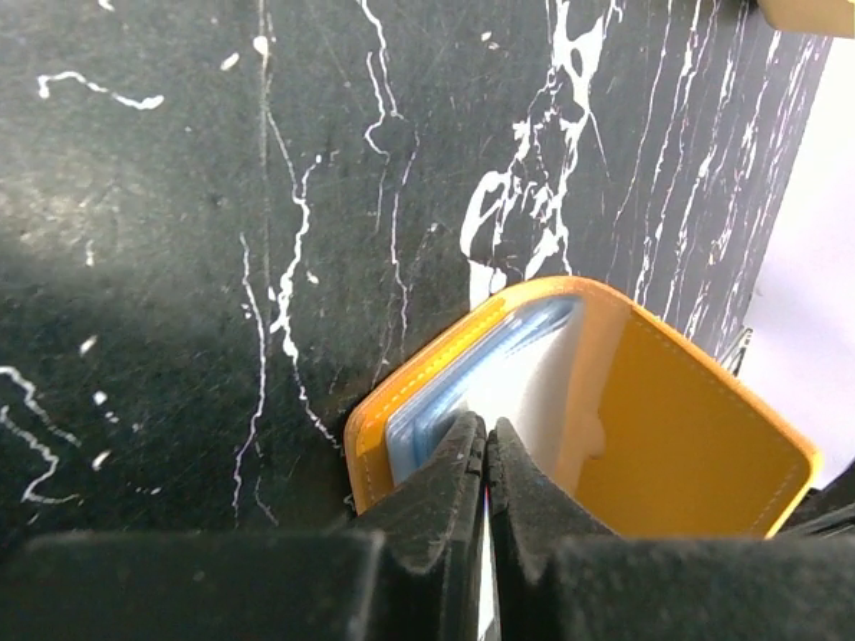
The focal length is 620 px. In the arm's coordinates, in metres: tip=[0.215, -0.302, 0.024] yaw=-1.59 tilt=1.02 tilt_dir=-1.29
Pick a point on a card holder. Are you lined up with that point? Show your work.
Card holder: pixel (653, 437)
Going straight down, the gripper lands at: (437, 405)
Offset right in the picture ~ 0.029 m
Offset up in the picture ~ -0.010 m
Picture right, in the arm's axes = (cos(yaw), sin(yaw)) = (cos(-1.59), sin(-1.59)) = (-0.019, -1.000)
Picture up, in the arm's axes = (-sin(yaw), cos(yaw)) = (1.000, -0.019)
Move = offset right * picture right + offset up * picture up = 0.029 * (-0.019, -1.000) + (-0.010) * (1.000, -0.019) = (-0.011, -0.029) m
Goal = tip + move = (0.215, -0.302) + (-0.011, -0.029) = (0.204, -0.331) m
Distance to move = sqrt((-0.011)**2 + (-0.029)**2) = 0.031 m
Lined up (within 0.02 m)? 0.031 >= 0.02, so no
